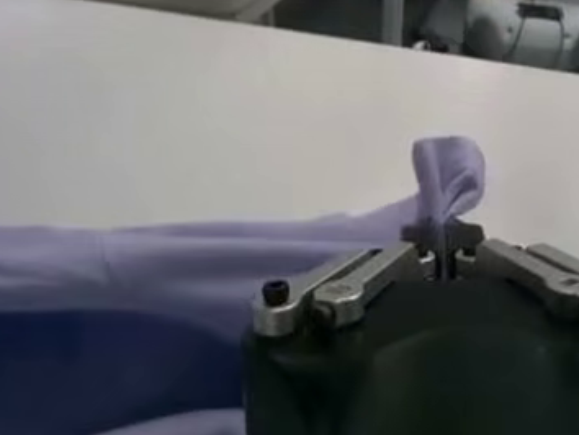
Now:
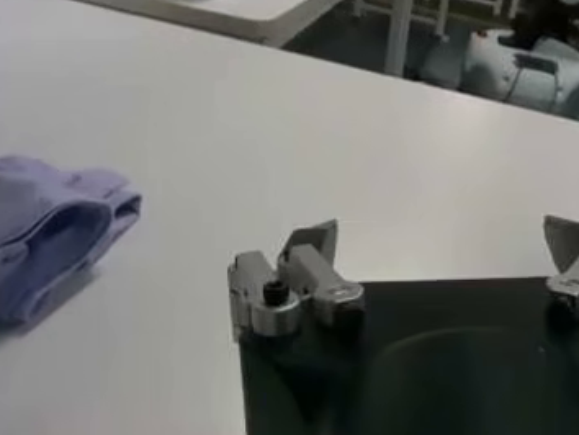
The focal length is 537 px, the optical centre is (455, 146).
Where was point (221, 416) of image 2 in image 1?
out of view
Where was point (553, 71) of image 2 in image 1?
[558, 17]
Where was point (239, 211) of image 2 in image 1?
[200, 209]
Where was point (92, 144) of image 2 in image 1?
[41, 148]
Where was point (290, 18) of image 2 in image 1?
out of view
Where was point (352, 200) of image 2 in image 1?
[324, 184]
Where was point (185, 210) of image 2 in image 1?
[140, 212]
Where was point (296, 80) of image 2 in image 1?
[266, 56]
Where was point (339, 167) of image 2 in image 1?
[311, 149]
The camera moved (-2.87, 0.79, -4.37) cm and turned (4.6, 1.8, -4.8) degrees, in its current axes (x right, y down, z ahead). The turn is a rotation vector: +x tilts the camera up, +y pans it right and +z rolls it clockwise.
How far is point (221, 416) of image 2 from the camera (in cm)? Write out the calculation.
Same point in image 1: out of view, so can't triangulate
Estimated depth ≈ 25.6 cm
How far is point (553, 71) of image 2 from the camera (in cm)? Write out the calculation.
Same point in image 1: (558, 17)
Lens distortion: small
Without the rotation = (558, 17) rotated by (-4.6, -1.8, 4.8) degrees = (548, 71)
Parallax in x = 548 - 553 = -5 px, too small to triangulate
Estimated depth ≈ 227.8 cm
